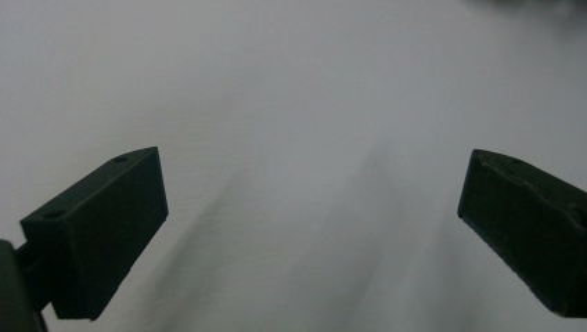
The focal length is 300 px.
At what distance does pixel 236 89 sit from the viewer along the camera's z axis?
0.496ft

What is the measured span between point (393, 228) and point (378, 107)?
0.202 ft

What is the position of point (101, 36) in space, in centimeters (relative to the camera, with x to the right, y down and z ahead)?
(-10.4, -7.0, 16.1)

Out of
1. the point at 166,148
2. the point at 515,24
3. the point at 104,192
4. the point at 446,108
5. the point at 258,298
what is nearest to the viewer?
the point at 104,192

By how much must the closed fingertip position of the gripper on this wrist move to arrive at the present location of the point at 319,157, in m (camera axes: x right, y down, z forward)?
(0.002, -0.006, 0.026)

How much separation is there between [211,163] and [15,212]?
0.08 m

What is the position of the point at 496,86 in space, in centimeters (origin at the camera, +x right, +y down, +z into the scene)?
(11.1, -4.4, 16.4)

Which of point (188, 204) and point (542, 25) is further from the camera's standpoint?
point (542, 25)

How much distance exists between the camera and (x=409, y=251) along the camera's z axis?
0.400 feet

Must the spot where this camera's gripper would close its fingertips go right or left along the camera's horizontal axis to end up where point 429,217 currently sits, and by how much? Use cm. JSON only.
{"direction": "right", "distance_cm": 4.9}

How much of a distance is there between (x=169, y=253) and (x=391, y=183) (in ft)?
0.32

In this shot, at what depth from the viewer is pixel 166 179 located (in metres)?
0.13

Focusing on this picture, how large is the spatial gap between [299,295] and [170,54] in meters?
0.14

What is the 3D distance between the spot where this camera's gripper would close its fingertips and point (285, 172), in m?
0.03

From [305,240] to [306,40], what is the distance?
0.364 feet

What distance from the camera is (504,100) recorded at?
0.524 feet

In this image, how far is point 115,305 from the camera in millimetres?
105

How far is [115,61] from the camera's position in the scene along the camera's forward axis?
6.06 inches

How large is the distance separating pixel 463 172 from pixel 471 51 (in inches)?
3.24

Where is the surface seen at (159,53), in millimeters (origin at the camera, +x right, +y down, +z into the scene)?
(-71, -60, 159)

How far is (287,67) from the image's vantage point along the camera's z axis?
0.16 m

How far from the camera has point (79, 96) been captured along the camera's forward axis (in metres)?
0.14

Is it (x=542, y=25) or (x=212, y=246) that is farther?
(x=542, y=25)

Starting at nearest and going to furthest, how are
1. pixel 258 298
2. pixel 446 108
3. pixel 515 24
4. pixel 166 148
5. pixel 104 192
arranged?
pixel 104 192 < pixel 258 298 < pixel 166 148 < pixel 446 108 < pixel 515 24

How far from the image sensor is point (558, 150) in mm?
148

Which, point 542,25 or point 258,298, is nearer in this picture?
point 258,298

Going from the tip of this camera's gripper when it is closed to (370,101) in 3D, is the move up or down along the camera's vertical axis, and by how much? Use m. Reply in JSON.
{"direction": "up", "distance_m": 0.035}
